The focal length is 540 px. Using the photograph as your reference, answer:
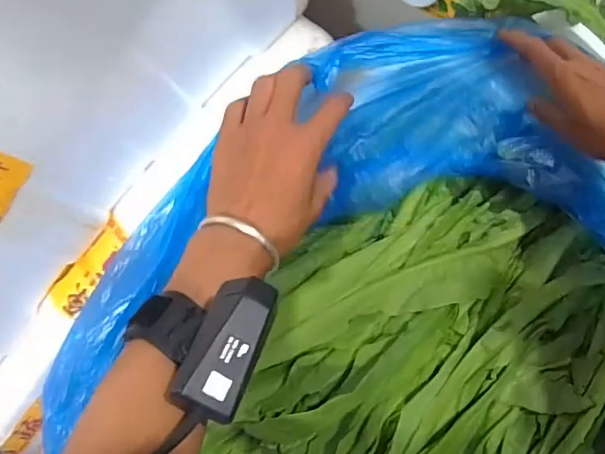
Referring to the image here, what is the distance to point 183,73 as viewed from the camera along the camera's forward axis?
0.413 m

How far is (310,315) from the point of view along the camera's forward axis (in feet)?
1.364

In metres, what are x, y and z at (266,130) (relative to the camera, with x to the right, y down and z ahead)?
(-0.024, -0.064, 0.356)

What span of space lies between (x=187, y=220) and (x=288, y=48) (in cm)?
18.2

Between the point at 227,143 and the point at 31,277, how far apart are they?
23.3cm

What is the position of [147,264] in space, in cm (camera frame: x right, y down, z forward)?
(-11.9, 2.7, 40.3)

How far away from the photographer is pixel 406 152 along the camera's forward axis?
1.337 feet

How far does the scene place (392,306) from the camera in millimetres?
393

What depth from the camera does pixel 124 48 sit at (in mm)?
346

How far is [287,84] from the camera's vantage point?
14.31 inches

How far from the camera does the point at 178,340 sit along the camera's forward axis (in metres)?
0.281

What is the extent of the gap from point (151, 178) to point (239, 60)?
13.2cm

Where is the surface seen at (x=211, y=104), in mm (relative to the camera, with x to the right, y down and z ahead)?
(-81, -109, 470)

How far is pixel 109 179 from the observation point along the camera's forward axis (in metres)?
0.440

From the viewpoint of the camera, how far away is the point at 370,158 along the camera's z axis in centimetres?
41.1

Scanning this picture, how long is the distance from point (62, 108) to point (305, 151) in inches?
6.76

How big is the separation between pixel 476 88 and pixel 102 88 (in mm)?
281
